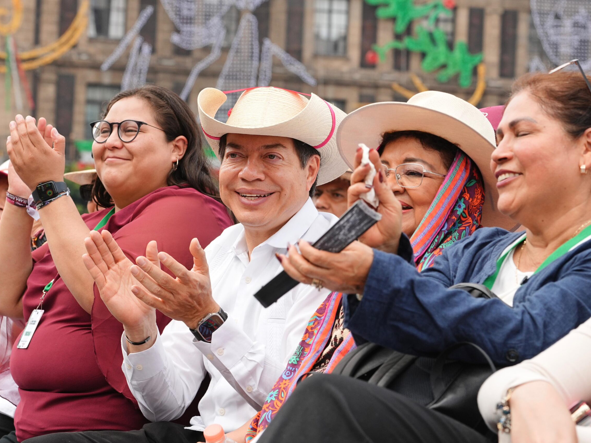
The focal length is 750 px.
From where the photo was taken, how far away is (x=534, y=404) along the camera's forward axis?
1.57m

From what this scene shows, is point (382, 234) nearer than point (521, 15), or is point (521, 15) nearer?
point (382, 234)

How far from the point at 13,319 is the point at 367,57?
24.8 metres

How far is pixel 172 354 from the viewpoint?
2.84 m

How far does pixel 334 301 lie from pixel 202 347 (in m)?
0.48

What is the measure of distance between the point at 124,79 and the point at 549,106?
82.6ft

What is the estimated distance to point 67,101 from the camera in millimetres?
25828

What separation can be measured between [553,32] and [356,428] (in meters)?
27.5

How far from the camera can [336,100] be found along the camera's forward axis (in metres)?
27.2

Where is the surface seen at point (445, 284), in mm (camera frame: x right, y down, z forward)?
(464, 195, 2325)

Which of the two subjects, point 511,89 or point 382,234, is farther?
point 511,89

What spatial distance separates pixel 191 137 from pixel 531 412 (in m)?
2.46

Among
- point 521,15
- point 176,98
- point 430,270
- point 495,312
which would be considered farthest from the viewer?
point 521,15

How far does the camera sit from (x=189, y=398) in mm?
2863

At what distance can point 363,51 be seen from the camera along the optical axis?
2732cm

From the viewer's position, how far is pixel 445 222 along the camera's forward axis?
2767mm

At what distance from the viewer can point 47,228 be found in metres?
2.96

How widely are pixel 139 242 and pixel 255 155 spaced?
58 centimetres

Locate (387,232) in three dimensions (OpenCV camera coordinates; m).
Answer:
(0.24, 0.03, 1.95)

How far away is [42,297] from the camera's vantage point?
10.4ft

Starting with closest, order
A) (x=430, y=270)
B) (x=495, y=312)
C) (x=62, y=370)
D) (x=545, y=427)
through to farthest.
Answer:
1. (x=545, y=427)
2. (x=495, y=312)
3. (x=430, y=270)
4. (x=62, y=370)

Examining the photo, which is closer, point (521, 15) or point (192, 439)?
point (192, 439)

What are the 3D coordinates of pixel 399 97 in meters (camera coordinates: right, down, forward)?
(3.83, -4.57, 27.59)
